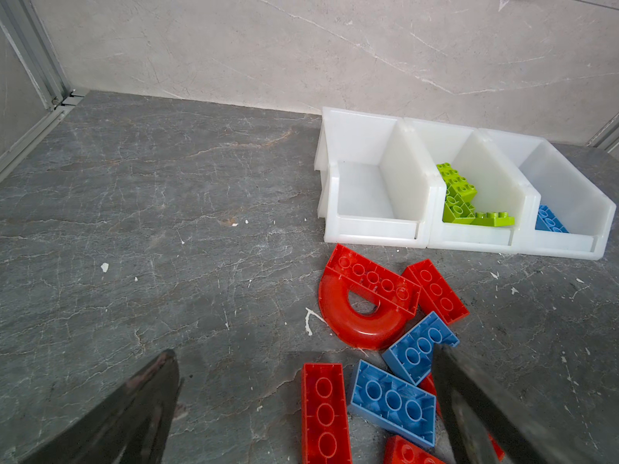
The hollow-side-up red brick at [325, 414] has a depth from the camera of 20 cm.
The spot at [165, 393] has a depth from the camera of 9 cm.
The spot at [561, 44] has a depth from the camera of 48 cm.
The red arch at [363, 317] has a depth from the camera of 26 cm.
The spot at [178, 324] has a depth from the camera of 24 cm.
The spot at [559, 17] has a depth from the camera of 45 cm.
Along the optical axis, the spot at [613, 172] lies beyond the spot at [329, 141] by 25 cm.
